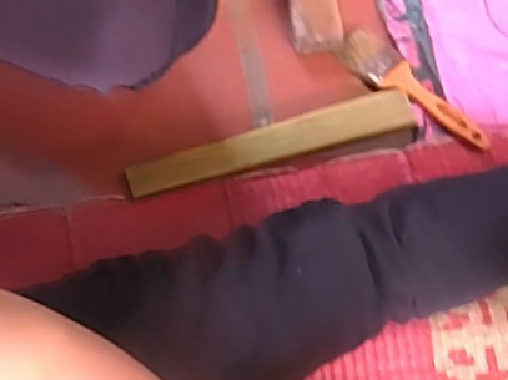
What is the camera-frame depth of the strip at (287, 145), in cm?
67.5
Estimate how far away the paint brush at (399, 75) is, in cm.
69.9
